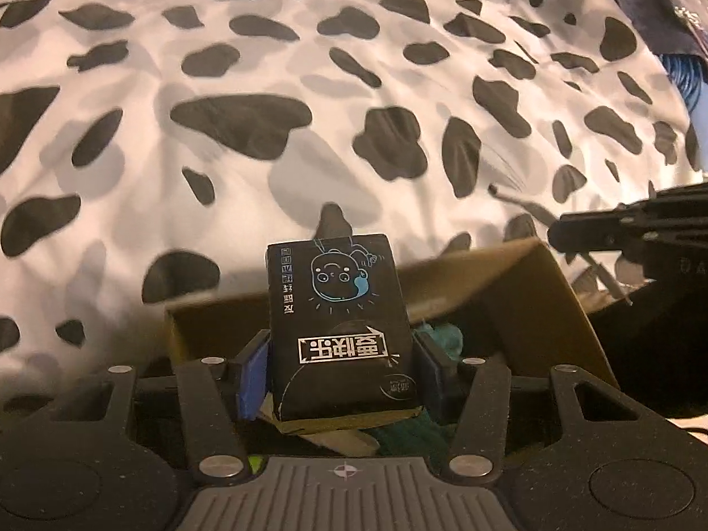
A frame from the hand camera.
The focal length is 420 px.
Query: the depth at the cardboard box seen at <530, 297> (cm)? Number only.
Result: 30.0
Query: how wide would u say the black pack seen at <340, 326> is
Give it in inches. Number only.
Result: 1.8
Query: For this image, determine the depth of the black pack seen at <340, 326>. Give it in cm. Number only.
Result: 13.6
